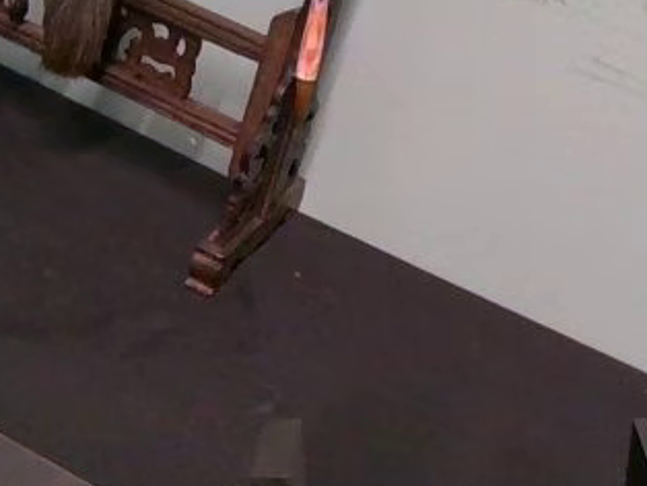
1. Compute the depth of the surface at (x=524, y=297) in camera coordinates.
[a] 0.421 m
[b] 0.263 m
[a] 0.421 m
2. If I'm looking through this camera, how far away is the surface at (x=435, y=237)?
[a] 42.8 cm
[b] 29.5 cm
[a] 42.8 cm
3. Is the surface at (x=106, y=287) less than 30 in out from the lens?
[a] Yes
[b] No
[a] Yes
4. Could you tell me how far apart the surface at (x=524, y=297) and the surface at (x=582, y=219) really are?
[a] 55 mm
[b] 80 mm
[a] 55 mm
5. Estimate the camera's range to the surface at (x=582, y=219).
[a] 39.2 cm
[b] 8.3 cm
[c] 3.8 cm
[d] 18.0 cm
[a] 39.2 cm
